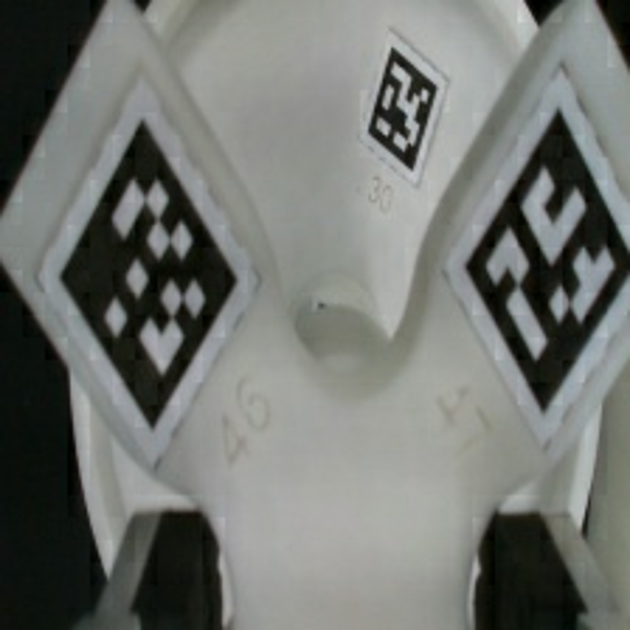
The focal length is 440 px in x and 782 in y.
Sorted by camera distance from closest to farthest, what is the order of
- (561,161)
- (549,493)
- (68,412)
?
(561,161) → (549,493) → (68,412)

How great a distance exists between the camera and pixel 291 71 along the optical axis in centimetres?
16.9

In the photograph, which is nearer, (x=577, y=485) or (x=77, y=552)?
(x=577, y=485)

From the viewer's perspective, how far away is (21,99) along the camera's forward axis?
0.572ft

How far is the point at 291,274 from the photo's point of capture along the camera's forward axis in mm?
177

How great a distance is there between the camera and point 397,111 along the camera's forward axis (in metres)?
0.171

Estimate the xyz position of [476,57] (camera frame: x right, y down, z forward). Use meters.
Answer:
(0.059, -0.053, 0.167)

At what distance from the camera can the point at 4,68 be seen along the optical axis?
0.174 metres

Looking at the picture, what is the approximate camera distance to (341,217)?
0.575ft

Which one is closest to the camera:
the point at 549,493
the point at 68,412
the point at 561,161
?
the point at 561,161

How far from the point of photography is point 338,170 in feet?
0.569

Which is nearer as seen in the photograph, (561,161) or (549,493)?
(561,161)

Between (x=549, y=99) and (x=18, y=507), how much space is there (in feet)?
0.706

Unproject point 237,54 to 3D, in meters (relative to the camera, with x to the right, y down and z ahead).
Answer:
(-0.031, -0.054, 0.168)

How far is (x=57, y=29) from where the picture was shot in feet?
0.564

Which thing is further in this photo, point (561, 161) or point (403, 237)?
point (403, 237)

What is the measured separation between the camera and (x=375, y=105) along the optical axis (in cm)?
17.1

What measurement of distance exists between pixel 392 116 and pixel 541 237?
11.3cm

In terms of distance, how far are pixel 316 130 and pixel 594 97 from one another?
0.120m

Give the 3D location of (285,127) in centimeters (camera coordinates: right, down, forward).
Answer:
(-1.3, -4.0, 17.2)

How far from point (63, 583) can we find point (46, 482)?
0.087 ft

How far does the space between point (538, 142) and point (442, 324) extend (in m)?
0.019
